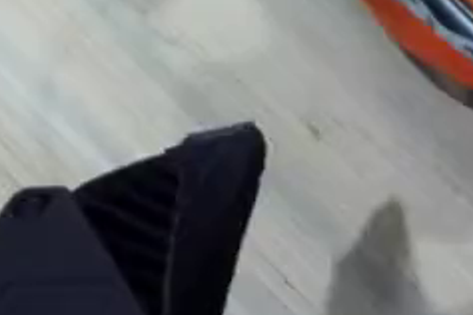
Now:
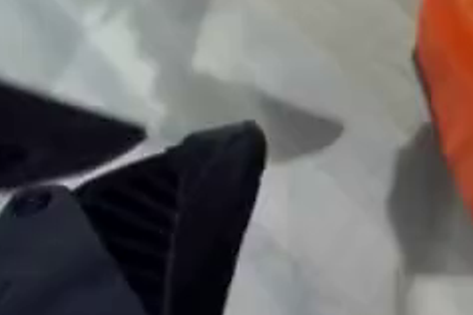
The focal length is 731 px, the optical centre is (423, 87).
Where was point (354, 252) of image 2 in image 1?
out of view
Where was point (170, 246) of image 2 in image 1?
on the gripper
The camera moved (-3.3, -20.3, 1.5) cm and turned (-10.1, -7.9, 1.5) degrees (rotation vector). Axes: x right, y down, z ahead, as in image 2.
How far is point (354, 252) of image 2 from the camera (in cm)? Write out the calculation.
In image 1: out of view, so can't triangulate
Depth ≈ 38.1 cm
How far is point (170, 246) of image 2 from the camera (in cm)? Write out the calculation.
In image 1: it moves with the camera, so can't triangulate
Depth ≈ 13.8 cm
